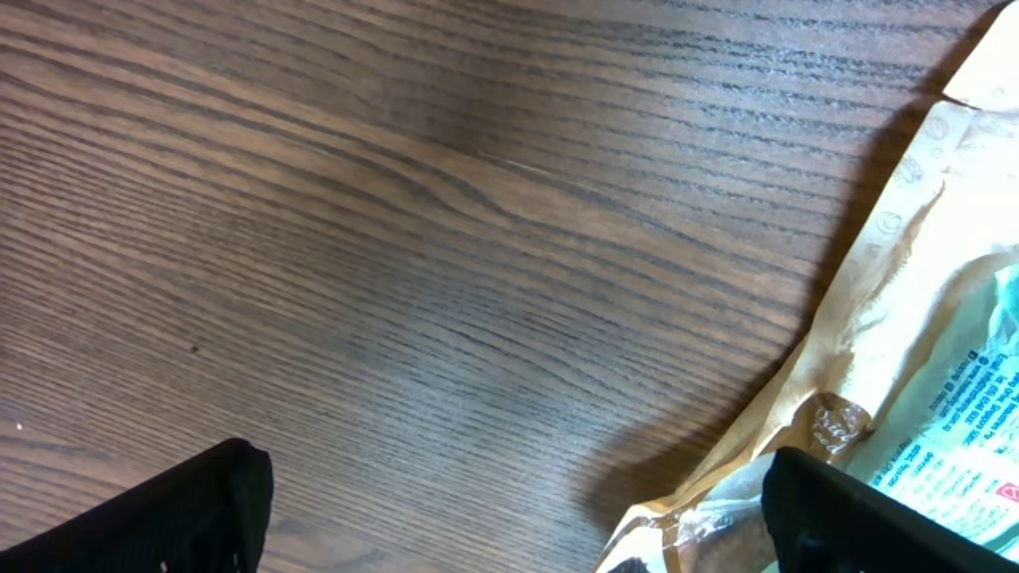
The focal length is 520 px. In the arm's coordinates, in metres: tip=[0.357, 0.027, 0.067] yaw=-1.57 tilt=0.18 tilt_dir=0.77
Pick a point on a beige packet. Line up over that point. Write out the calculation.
Beige packet: pixel (940, 236)
Where the gripper would land: (539, 320)
Offset right in the picture ≈ 0.100 m
Offset up in the picture ≈ 0.036 m
Picture right, in the arm's axes = (cos(yaw), sin(yaw)) = (cos(-1.57), sin(-1.57)) = (0.001, -1.000)
Picture up, in the arm's axes = (-sin(yaw), cos(yaw)) = (1.000, 0.001)
Move = offset right × picture right + offset up × picture up = 0.100 × (0.001, -1.000) + 0.036 × (1.000, 0.001) = (0.036, -0.100) m
New position = tip + move = (0.357, 0.027) + (0.036, -0.100) = (0.393, -0.073) m
Distance to move = √(0.036² + (-0.100)²) = 0.106 m
Already lined up (within 0.02 m)? 0.106 ≥ 0.02, so no
